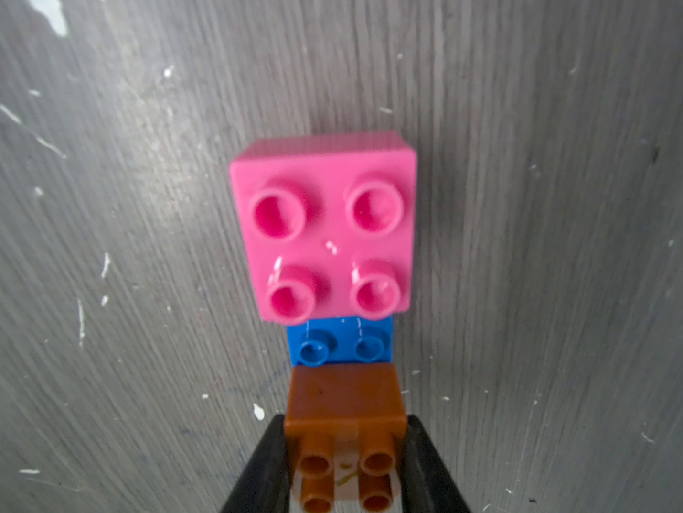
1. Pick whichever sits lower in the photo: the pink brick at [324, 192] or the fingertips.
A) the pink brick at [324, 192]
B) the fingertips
B)
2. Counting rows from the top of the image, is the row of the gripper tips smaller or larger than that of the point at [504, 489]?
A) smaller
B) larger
A)
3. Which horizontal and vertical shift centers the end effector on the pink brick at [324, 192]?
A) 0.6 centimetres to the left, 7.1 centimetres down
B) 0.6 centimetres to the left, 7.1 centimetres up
B)
